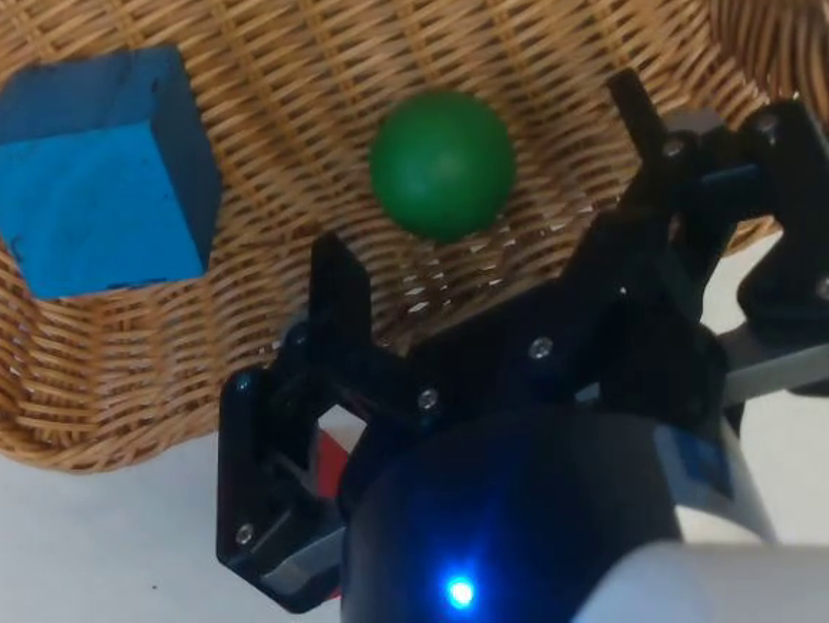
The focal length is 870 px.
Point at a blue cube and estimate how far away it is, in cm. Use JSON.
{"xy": [91, 164], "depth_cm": 22.2}
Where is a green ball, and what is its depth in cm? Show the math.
Position in the image: (442, 152)
Opposite edges: (410, 229), (476, 97)
Apparent span = sqrt((476 - 410)**2 + (229 - 97)**2) = 148 px
Actual span ~ 4.1 cm
Depth = focal length * actual span / apparent span = 870 * 4.1 / 148 = 24.1 cm
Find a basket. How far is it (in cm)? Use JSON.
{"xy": [304, 33], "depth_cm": 25.7}
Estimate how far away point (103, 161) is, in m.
0.222
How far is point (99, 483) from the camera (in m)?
0.406
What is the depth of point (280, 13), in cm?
25.3
